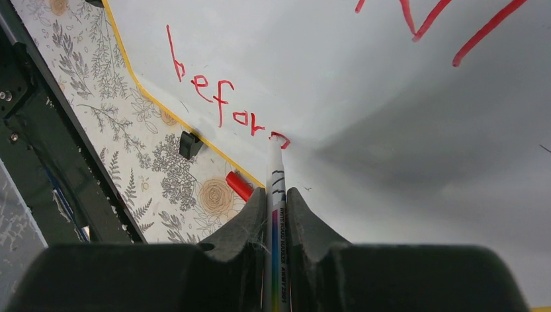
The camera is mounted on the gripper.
Can you measure the spot at (4,213) to the spot at (467,232)? Measure in cm. ~54.0 cm
Can you measure the spot at (128,89) to the spot at (174,241)? Measure in cm. ~18.3 cm
Can you measure the spot at (411,117) to the spot at (278,140)? Measure in cm. ~9.4 cm
Give the depth of the spot at (346,195) relative to the camera. Measure in cm. 18.6 cm.
How far is the spot at (467,232) from me, looking through this camera? Measure in cm. Looks like 14.1 cm.
depth from camera for the spot at (278,140)
Measure in cm. Maybe 19.4 cm.
How far is the spot at (411,117) from me, looking through this camera? Measure in cm. Maybe 11.7 cm.
